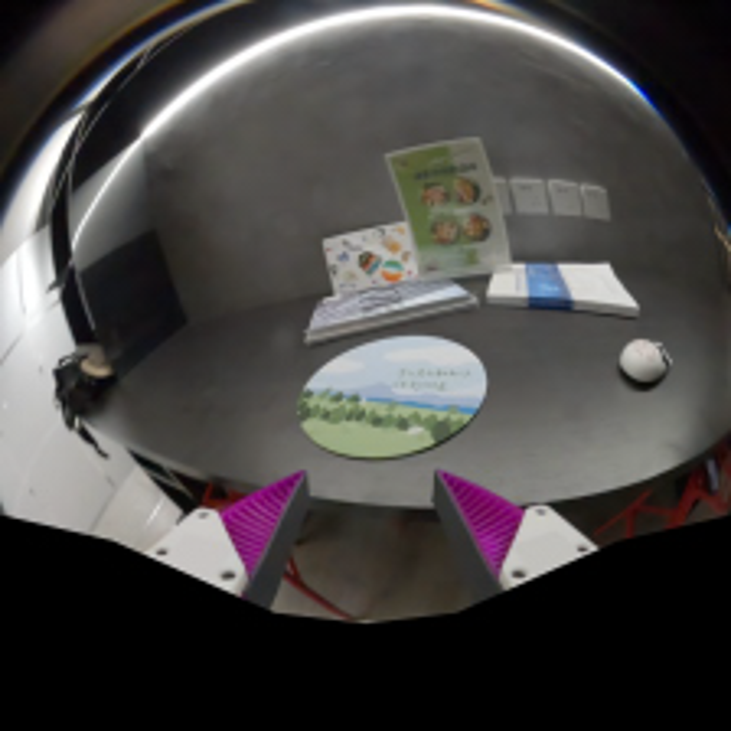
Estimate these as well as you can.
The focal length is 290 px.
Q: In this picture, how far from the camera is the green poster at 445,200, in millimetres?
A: 515
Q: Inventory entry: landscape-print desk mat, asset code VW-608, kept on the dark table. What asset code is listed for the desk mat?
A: VW-608
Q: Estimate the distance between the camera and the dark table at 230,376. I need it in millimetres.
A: 462
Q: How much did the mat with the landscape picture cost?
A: The photo can't tell me what the mat cost.
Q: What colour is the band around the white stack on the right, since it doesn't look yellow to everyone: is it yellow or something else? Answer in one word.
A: Blue
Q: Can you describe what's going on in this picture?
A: A gripper with two ribbed fingers reaches toward a dark table against a grey wall. On the table are an oval mat with a landscape picture, some flat printed items, a white stack with a coloured band and a small rounded white object. An upright sign with food pictures stands toward the back.
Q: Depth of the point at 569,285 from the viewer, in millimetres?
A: 413
